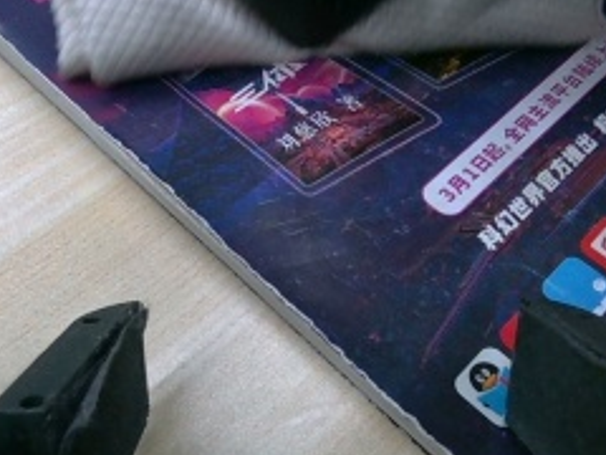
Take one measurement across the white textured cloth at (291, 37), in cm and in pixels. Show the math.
Physical size ~ 13.9 cm
Opposite edges: (59, 37), (584, 37)
Size in the image = 584 - 59 = 525 px
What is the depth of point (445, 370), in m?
0.106
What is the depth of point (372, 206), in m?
0.124
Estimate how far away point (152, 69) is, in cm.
13.8
